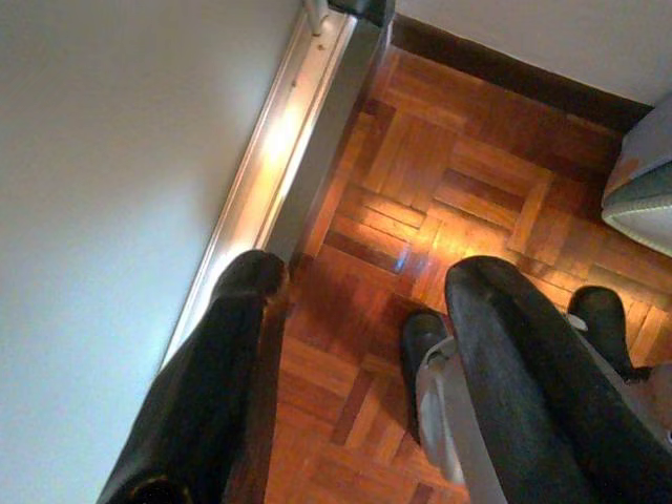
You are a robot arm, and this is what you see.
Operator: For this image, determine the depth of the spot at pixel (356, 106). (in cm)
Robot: 57.6
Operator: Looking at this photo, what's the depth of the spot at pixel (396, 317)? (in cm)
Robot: 64.1
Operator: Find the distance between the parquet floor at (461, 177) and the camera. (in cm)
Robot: 63.5
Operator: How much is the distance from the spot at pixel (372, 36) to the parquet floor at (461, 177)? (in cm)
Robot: 23.5
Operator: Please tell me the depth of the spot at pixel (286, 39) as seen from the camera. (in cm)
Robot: 48.3
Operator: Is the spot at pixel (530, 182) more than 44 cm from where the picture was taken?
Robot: yes
